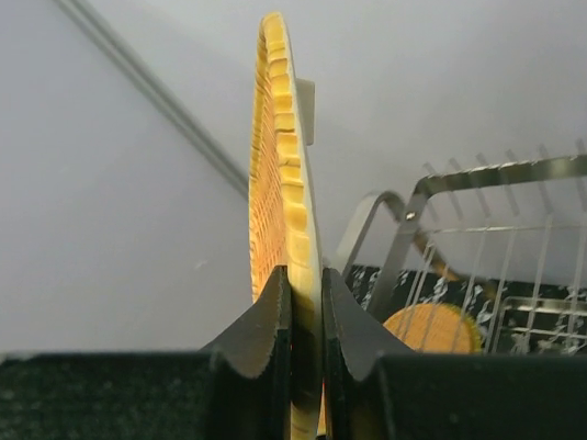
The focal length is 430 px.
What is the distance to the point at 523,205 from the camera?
0.580 metres

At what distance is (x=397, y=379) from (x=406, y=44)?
501 mm

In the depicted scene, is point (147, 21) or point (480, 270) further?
point (480, 270)

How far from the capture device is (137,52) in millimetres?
776

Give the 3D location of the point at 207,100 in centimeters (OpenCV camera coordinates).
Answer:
(-15.2, -21.4, 77.6)

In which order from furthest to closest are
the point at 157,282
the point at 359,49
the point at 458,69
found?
the point at 157,282 → the point at 359,49 → the point at 458,69

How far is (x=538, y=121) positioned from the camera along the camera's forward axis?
1.514 ft

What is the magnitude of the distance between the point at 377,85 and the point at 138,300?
0.577 metres

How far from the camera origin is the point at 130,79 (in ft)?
2.613

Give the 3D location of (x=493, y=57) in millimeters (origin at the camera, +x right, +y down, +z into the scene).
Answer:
(206, -168, 431)

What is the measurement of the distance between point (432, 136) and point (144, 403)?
580 mm

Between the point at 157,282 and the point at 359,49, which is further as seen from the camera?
the point at 157,282

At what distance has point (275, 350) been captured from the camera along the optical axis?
79mm

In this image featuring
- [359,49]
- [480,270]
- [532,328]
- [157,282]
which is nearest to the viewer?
[359,49]

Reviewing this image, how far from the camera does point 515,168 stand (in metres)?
0.400

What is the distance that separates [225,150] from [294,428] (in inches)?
32.01

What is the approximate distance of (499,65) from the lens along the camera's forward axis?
0.434 meters

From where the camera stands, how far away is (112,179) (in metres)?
0.779

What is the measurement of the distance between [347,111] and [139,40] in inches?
15.51

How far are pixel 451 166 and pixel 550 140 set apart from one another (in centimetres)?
13.7

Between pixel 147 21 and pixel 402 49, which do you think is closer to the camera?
pixel 402 49

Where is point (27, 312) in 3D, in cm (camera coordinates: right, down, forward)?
(-42.4, 14.7, 70.0)

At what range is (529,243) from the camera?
2.086 feet
